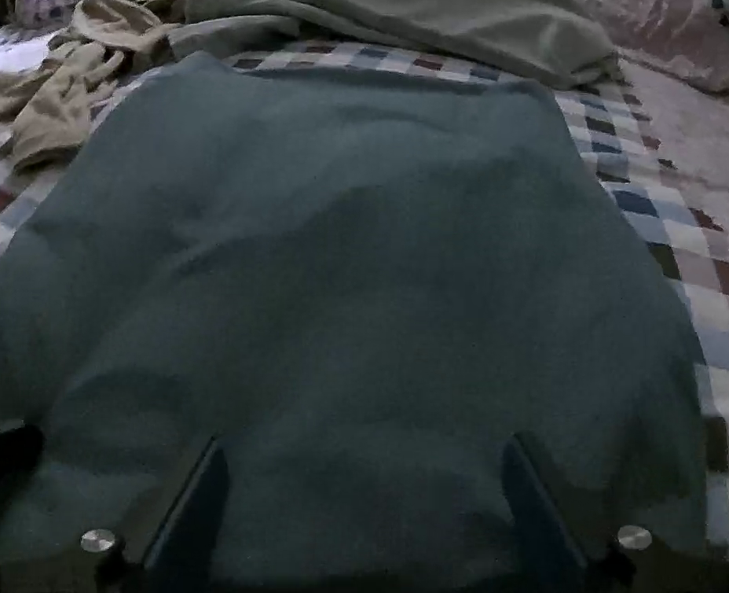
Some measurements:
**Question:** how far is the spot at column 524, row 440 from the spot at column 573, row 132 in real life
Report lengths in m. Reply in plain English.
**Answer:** A string stretched from the spot at column 573, row 132 to the spot at column 524, row 440 would measure 0.289 m.

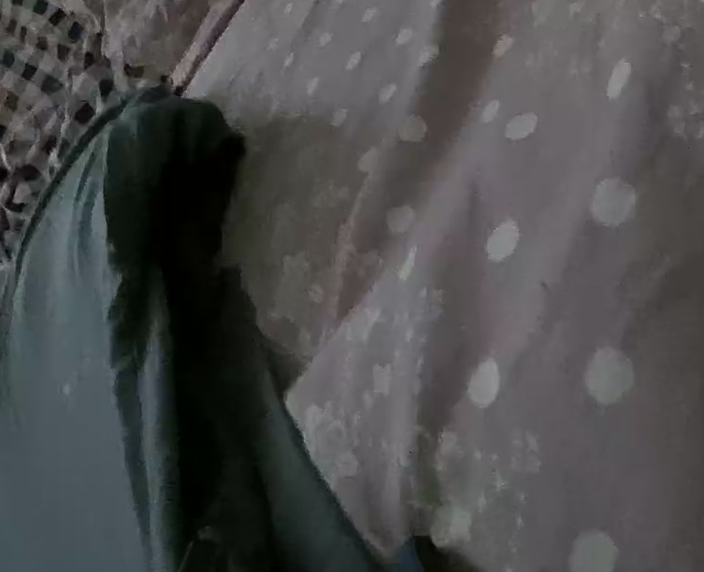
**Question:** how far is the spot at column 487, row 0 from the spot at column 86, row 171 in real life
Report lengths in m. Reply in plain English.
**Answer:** A string stretched from the spot at column 86, row 171 to the spot at column 487, row 0 would measure 0.317 m.

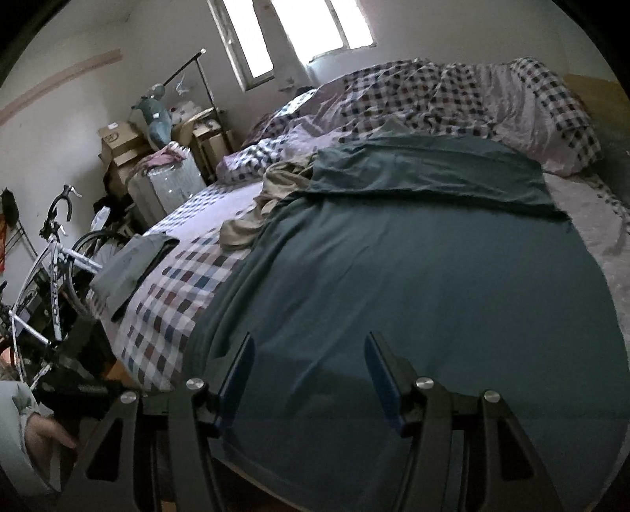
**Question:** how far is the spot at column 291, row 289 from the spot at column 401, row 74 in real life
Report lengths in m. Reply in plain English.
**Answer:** A string stretched from the spot at column 401, row 74 to the spot at column 291, row 289 would measure 0.938 m.

